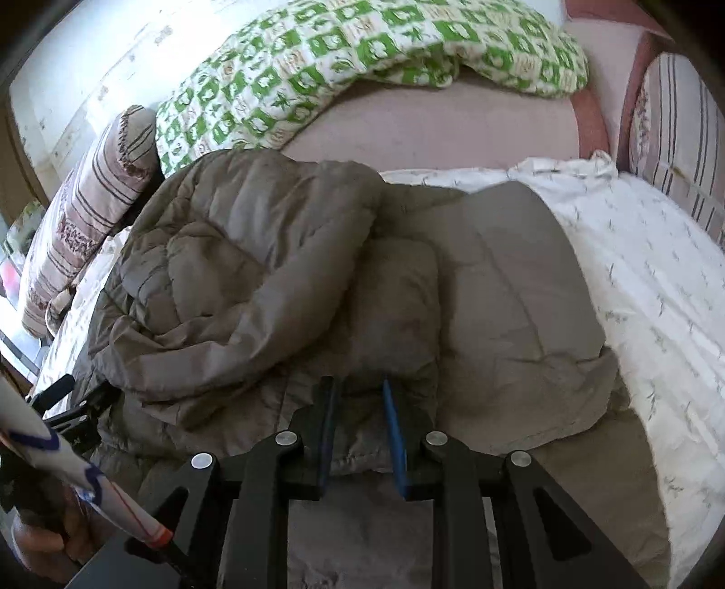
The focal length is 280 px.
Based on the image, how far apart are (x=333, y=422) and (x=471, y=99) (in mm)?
420

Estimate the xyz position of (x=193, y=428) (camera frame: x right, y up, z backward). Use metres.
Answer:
(-0.087, -0.061, -0.119)

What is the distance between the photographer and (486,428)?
108 millimetres

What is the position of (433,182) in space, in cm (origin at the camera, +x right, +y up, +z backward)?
(10.3, 17.8, -34.2)

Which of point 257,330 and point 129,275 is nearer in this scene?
point 257,330

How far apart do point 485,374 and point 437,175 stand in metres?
0.324

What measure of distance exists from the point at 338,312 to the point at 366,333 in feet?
0.062

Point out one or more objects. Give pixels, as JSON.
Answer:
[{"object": "pale wall", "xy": [91, 68]}]

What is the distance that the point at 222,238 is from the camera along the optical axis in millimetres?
165

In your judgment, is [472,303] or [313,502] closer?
[313,502]

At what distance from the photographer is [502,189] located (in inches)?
7.03

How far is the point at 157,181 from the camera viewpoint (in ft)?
1.483

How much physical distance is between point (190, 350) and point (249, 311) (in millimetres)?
36

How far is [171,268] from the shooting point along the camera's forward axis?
0.143 m

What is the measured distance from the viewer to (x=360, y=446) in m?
0.107

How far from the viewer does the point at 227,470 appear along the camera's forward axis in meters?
0.065

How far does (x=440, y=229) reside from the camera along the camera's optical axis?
6.89 inches
